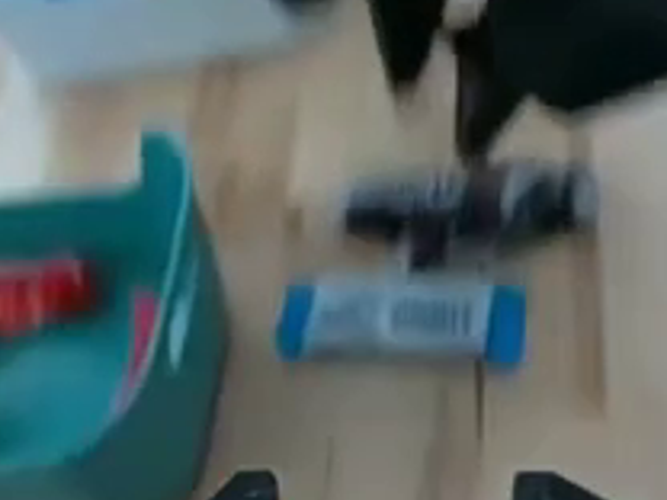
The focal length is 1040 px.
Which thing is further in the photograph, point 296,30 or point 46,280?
point 296,30

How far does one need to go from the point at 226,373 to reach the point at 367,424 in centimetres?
6.6

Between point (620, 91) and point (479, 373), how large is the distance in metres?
0.129

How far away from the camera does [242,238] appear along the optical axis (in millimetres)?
457

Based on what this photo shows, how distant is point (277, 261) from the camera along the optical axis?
0.444 metres

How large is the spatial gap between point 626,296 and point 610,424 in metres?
0.054

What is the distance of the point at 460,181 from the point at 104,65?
220 mm

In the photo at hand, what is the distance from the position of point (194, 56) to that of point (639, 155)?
22.8cm

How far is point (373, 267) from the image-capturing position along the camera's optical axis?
1.402ft

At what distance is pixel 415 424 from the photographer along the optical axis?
0.376 meters

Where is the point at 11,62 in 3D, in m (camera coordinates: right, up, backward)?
(-0.181, 0.104, -0.585)

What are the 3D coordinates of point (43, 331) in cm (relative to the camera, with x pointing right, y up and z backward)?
(-12.6, -3.6, -44.7)

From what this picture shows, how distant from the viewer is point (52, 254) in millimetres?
446

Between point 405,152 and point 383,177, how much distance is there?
19mm

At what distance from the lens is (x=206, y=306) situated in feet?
1.266

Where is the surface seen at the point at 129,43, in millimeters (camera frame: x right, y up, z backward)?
(-103, 103, -528)

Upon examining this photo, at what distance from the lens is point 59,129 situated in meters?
0.537

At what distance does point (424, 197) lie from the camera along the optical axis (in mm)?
423

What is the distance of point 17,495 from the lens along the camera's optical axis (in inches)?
13.14
